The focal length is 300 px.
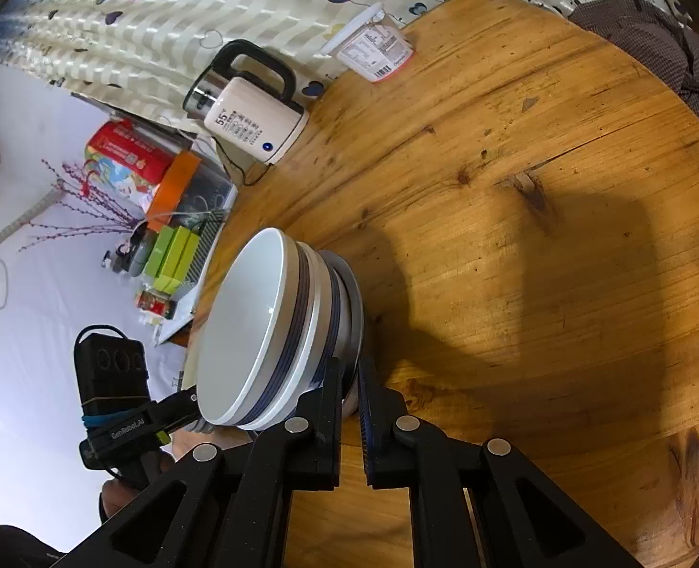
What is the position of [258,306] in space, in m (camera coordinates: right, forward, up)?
(-0.058, 0.182, -0.014)

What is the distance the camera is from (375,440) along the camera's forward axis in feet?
0.23

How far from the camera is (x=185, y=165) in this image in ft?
2.45

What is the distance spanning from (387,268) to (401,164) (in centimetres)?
9.6

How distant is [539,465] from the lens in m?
0.08

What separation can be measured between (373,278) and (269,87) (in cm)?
50.0

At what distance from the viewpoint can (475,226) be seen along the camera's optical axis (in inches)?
5.90

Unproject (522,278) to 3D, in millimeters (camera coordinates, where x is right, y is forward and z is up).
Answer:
(80, 119, 3)

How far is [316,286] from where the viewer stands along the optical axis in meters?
0.13

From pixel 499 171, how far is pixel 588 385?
0.412ft

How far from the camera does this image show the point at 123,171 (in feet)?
2.14

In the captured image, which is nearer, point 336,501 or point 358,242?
point 336,501

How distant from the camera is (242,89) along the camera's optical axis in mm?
429

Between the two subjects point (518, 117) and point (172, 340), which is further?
point (172, 340)

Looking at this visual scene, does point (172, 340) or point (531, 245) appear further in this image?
point (172, 340)

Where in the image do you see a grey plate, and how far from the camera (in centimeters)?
[352,295], 14.4 centimeters

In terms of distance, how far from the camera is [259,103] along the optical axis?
1.490 feet

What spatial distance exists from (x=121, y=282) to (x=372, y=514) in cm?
141.4
